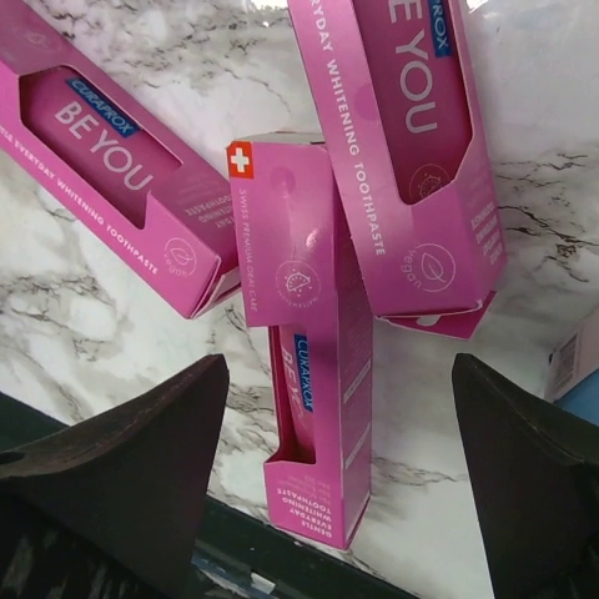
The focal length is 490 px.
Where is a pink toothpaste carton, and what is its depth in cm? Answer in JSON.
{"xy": [386, 61], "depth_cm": 11.8}
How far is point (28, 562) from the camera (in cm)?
6.0
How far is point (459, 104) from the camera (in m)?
0.13
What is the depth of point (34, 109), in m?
0.17
